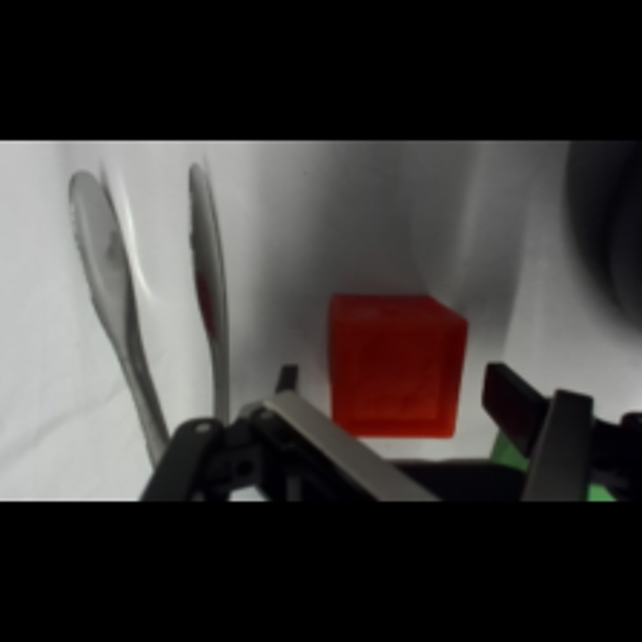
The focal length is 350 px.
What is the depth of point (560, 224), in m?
0.181
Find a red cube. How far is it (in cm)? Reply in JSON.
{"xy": [396, 365], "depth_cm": 14.9}
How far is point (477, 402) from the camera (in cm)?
20.7
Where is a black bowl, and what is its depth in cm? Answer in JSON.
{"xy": [609, 216], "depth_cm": 18.0}
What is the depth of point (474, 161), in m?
0.173
